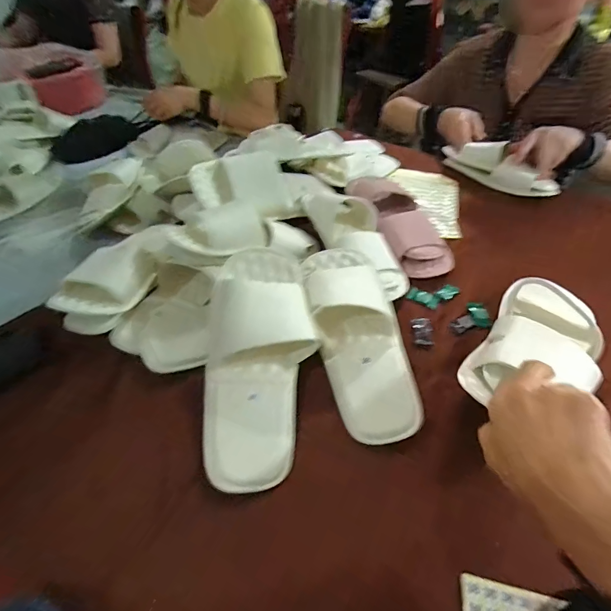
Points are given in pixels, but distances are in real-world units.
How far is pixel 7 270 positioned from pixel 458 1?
6.174 feet

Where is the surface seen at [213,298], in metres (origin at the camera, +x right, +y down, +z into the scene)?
(-0.109, -0.009, 0.411)

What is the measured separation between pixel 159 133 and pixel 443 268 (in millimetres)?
909

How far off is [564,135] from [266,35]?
749 mm

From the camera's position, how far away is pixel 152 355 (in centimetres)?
41.1

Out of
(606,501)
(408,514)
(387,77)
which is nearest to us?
(606,501)

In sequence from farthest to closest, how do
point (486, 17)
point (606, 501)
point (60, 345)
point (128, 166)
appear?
point (486, 17)
point (128, 166)
point (60, 345)
point (606, 501)

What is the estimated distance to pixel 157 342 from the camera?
41.9 cm

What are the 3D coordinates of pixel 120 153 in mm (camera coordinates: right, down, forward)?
(-520, -428, 980)

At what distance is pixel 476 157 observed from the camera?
0.721 meters

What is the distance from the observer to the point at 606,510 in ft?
0.660

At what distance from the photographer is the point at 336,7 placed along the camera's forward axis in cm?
120.5

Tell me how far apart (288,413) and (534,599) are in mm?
260

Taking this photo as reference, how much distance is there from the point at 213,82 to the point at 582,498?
1165mm

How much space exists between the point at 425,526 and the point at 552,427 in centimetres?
16.9

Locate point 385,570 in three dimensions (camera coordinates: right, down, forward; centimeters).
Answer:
(7.4, 24.5, 32.1)

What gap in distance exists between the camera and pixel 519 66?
83.5 cm

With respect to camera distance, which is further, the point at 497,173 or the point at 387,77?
the point at 387,77

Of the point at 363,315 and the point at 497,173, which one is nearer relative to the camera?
the point at 363,315

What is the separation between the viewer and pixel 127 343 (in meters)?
0.424

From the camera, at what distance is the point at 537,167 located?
687mm

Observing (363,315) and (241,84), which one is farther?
(241,84)

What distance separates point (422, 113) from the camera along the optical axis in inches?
34.87
